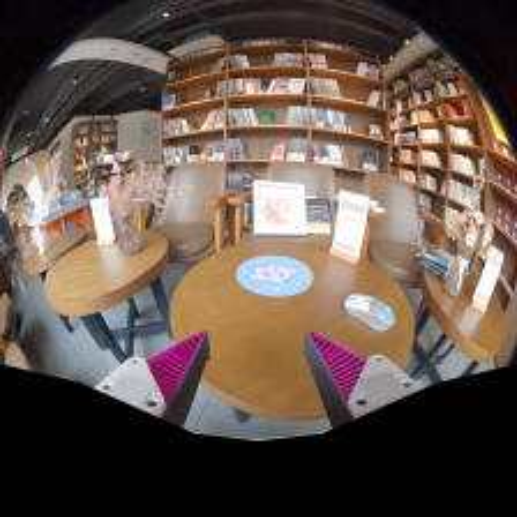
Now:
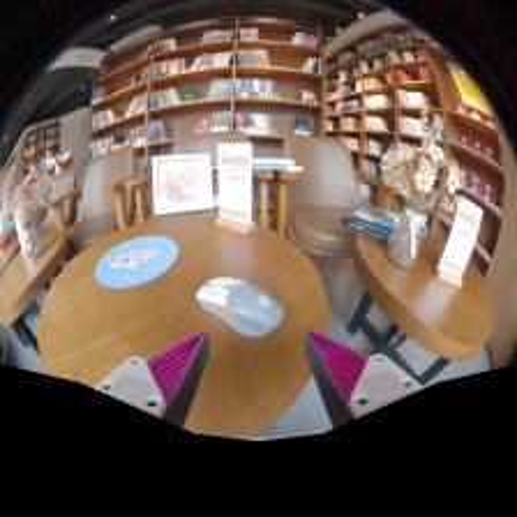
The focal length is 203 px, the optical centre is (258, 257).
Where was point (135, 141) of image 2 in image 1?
[212, 155]
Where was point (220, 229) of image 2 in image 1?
[334, 258]
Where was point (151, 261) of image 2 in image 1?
[293, 278]
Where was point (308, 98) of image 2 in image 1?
[375, 132]
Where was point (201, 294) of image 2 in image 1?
[348, 304]
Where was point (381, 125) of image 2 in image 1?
[436, 160]
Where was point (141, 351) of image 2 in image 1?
hidden
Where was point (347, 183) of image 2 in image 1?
[411, 222]
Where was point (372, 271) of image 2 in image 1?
[434, 297]
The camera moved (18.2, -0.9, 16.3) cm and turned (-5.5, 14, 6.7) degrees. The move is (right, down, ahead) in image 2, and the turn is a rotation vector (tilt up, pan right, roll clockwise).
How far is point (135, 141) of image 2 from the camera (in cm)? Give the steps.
Same point in image 1: (212, 155)
Lens distortion: too large to triangulate
Depth by eye ≈ 157.6 cm
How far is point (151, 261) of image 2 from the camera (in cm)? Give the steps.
Same point in image 1: (293, 278)
Lens distortion: too large to triangulate
Depth by eye ≈ 37.2 cm
